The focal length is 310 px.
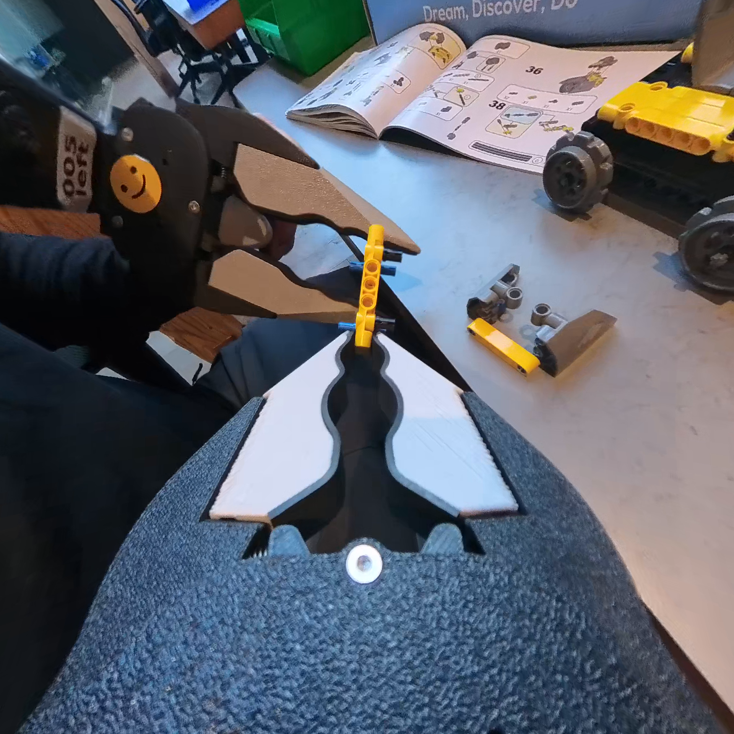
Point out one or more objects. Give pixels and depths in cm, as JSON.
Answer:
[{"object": "grey table", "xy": [612, 466], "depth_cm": 12.2}, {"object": "yellow-and-black wheeled model", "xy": [655, 131], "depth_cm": 14.2}, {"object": "open instruction booklet", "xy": [457, 91], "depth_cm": 25.9}]

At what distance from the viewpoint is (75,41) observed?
3854mm

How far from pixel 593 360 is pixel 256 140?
0.189 m

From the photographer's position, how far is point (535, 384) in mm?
147

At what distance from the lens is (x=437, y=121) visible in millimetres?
252

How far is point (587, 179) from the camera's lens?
0.154m

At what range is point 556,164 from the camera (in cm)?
16.8

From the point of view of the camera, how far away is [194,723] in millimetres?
37

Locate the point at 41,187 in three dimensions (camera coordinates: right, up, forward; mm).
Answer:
(-125, 69, 118)

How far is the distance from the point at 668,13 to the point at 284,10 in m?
0.388

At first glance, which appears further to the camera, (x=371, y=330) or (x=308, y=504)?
(x=371, y=330)

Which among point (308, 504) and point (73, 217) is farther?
point (73, 217)

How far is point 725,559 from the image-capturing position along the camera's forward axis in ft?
0.332

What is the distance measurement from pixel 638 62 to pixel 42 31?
6599mm

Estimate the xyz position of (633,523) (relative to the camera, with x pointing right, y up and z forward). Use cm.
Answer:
(9.8, -5.7, 11.3)

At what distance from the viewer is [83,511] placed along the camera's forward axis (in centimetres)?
15.8

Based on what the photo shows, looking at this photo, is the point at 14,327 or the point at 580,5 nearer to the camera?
the point at 580,5

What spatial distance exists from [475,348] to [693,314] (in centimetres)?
9.2
